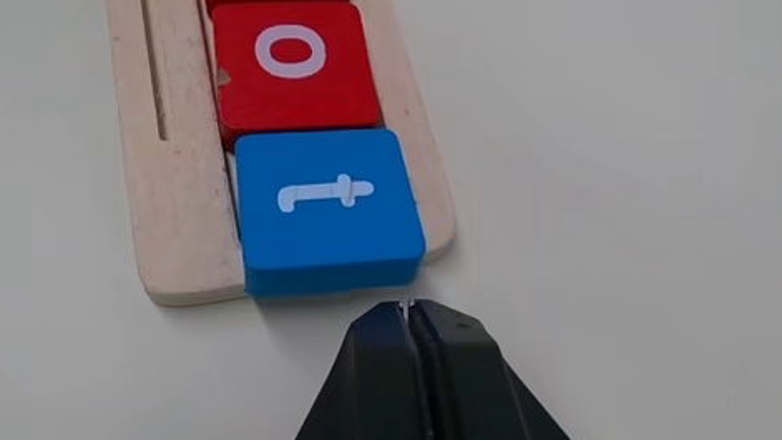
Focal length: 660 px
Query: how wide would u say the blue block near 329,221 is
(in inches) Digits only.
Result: 1.3
